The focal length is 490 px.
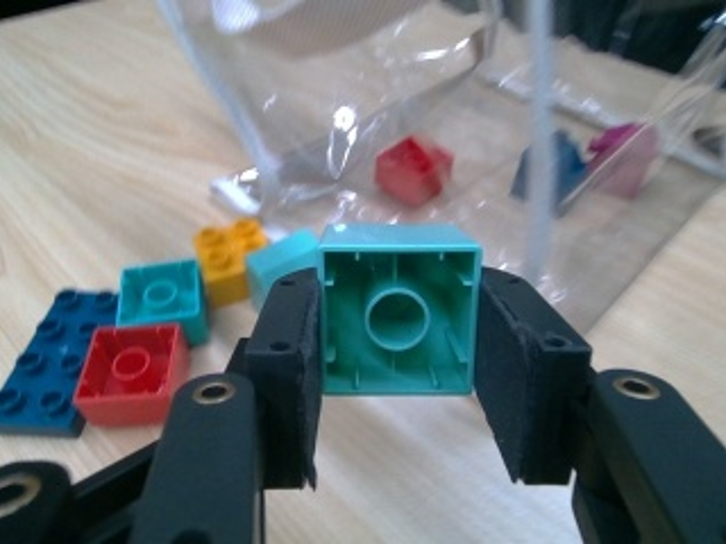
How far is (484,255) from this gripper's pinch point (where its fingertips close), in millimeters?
155

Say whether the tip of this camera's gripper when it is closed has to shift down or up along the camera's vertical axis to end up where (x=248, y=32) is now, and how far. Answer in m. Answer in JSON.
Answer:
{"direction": "up", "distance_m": 0.092}

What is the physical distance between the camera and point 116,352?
0.19m

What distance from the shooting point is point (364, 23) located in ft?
0.52

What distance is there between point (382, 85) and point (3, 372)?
0.30 metres

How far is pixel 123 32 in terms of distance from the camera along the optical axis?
433 mm

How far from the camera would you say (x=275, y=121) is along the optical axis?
0.25 m

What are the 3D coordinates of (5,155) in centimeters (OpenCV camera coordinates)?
(-22.1, -7.2, 29.9)

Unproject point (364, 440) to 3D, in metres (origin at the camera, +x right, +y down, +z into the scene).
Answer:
(0.000, 0.063, 0.184)

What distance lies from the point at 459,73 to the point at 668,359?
26.3 centimetres

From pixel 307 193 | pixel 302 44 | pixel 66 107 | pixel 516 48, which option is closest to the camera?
pixel 302 44

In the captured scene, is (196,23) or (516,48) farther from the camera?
(516,48)

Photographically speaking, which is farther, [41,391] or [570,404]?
[41,391]

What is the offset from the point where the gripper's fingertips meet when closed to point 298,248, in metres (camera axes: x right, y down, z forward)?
(-0.034, -0.017, 0.096)

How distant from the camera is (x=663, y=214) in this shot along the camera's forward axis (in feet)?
0.93

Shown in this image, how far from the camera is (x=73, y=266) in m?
0.24

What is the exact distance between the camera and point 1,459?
0.566ft

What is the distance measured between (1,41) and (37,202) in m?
0.24

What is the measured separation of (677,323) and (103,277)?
0.27m

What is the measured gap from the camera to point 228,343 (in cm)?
21.1

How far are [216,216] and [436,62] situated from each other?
240mm

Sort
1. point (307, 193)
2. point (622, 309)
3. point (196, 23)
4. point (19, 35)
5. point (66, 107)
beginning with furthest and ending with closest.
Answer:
point (19, 35) → point (66, 107) → point (307, 193) → point (622, 309) → point (196, 23)

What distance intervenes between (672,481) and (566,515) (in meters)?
0.14

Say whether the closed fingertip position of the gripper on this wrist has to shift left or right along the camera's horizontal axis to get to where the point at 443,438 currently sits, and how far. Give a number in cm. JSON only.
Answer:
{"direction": "right", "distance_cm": 2.3}

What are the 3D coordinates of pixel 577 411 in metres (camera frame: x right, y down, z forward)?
(0.031, 0.020, 0.072)

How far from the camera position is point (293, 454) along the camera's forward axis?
7.4cm

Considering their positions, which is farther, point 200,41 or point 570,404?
point 200,41
